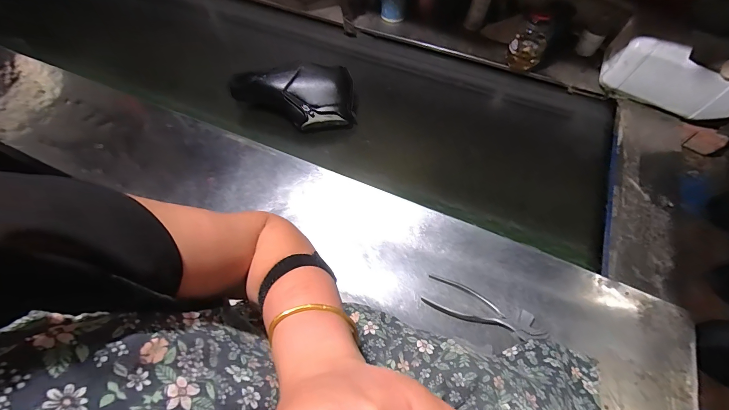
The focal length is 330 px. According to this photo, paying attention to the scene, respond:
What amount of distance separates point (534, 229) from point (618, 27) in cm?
60.3

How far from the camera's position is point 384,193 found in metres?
0.62

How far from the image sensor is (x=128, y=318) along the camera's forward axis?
199 millimetres

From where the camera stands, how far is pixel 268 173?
2.113 feet

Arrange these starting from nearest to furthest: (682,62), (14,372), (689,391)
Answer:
(14,372), (689,391), (682,62)

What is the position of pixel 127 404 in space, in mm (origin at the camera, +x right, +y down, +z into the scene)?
(-125, 105, 171)

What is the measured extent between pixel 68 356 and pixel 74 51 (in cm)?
140.6

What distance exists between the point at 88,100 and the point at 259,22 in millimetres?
493

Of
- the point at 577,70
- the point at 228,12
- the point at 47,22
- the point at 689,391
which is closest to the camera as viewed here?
the point at 689,391

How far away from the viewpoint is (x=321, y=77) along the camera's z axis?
0.74 meters

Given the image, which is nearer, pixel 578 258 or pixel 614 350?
pixel 614 350

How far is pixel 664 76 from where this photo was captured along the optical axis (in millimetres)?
705

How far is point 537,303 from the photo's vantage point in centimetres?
53.0

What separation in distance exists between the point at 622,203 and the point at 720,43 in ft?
1.63

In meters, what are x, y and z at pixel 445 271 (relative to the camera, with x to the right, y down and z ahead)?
(0.139, 0.115, 0.564)

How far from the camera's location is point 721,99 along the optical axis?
687 millimetres

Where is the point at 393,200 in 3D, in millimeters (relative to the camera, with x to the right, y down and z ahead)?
(55, -8, 612)

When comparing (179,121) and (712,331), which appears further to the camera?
(179,121)

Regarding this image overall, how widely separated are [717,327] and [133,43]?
1.60m

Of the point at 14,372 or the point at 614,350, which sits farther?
the point at 614,350

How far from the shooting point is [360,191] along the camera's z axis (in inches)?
24.77

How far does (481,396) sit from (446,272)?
8.75 inches

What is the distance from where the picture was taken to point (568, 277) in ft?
1.78
